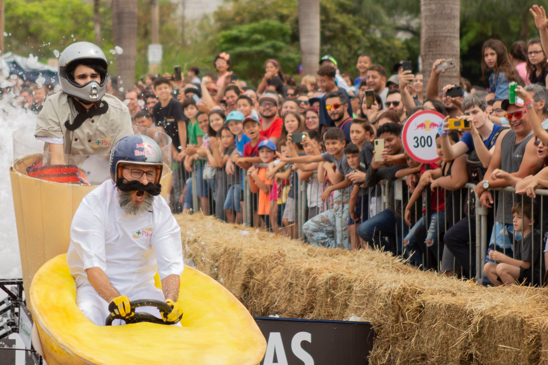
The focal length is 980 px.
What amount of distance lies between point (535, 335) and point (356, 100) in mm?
6997

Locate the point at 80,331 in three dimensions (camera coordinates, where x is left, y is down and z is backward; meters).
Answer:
(1.04, 0.80, -5.15)

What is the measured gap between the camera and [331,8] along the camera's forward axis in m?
46.3

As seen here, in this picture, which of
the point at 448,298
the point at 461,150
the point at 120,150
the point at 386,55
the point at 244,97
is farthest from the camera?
the point at 386,55

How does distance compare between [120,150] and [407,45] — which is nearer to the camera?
[120,150]

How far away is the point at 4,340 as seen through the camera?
27.4 ft

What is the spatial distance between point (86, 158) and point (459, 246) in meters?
3.42

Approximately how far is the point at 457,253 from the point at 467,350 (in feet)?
6.06

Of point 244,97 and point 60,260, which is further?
point 244,97

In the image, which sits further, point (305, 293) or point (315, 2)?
point (315, 2)

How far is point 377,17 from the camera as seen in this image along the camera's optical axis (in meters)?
46.9

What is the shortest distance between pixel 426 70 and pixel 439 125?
2942mm

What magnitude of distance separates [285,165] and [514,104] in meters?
4.17

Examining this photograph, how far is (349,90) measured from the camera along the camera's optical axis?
1519 centimetres

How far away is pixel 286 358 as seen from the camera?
26.9ft

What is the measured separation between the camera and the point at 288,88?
55.0 ft

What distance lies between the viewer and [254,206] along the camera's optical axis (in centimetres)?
1337

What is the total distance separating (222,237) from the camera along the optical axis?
11.7m

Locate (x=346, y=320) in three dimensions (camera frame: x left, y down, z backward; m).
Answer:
(-0.62, 1.18, -8.35)

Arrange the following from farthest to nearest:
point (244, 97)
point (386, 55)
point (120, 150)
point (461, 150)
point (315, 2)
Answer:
point (386, 55) → point (315, 2) → point (244, 97) → point (461, 150) → point (120, 150)

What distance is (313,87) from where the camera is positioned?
1568 cm

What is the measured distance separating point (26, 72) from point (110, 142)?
31231 mm

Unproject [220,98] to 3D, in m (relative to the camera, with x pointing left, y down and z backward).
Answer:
(0.90, -1.41, -16.58)
